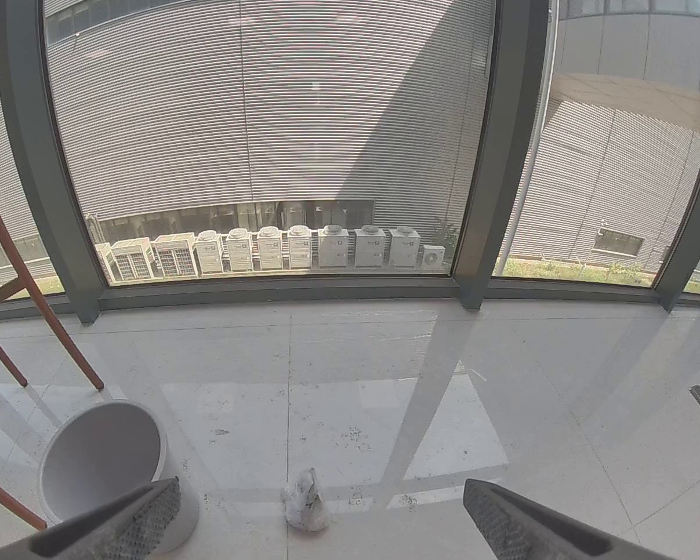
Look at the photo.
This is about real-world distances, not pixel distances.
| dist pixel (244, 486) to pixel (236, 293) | 68.1 centimeters. |
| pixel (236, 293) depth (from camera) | 103.3 centimeters. |
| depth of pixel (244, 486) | 49.7 centimeters. |
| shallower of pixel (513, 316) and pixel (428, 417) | Pixel (428, 417). |
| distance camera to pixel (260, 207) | 96.4 centimeters. |
